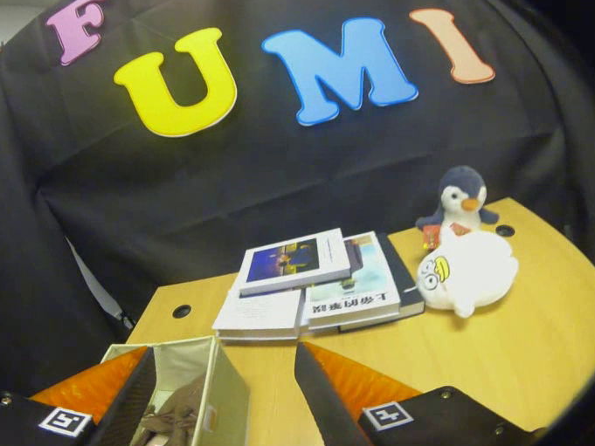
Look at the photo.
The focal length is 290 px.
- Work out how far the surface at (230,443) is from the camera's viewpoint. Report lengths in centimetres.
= 25.5
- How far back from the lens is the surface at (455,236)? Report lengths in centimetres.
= 49.1
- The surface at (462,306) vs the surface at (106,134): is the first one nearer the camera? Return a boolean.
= true
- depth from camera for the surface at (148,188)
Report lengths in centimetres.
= 75.7
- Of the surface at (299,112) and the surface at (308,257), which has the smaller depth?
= surface at (308,257)
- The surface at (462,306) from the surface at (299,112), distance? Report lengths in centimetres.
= 61.3
